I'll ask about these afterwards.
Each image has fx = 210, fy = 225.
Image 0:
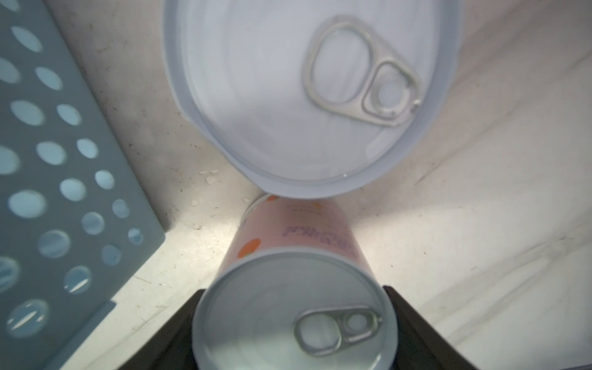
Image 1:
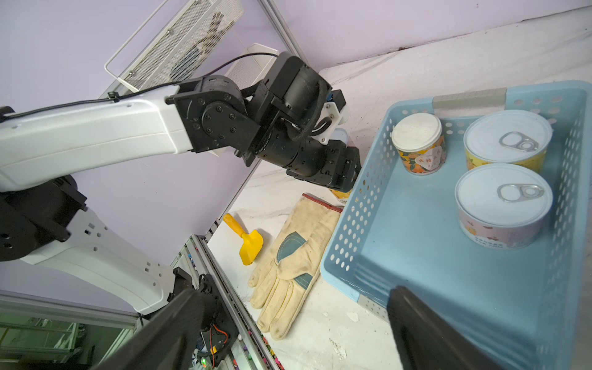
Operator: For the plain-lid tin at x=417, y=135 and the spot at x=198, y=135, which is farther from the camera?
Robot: plain-lid tin at x=417, y=135
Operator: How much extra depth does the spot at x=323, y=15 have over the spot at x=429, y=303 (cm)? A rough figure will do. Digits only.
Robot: 35
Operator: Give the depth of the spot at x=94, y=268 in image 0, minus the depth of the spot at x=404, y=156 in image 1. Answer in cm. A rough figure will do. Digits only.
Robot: -25
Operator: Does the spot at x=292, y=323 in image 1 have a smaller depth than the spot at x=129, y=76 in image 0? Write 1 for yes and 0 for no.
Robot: 0
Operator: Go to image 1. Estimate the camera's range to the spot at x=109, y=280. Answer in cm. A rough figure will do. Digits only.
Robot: 31
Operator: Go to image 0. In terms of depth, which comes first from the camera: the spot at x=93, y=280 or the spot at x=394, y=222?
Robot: spot at x=93, y=280
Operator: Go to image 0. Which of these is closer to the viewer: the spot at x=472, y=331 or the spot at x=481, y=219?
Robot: spot at x=481, y=219
